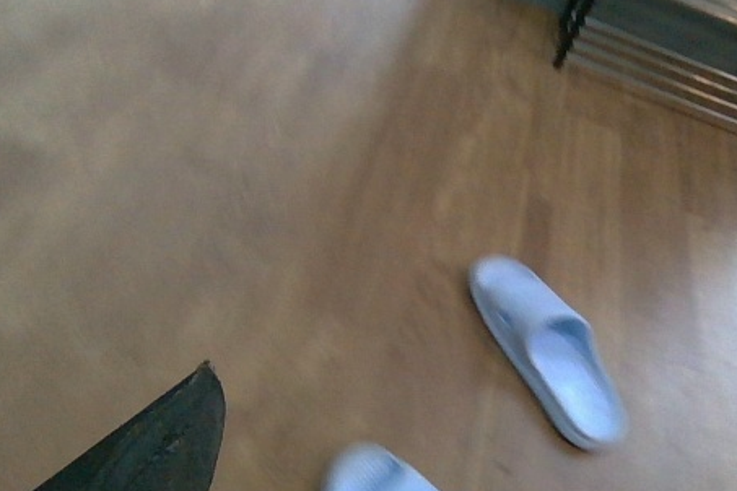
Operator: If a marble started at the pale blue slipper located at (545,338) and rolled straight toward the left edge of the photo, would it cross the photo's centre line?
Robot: Yes.
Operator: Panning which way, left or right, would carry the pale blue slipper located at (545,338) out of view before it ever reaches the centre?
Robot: Left.
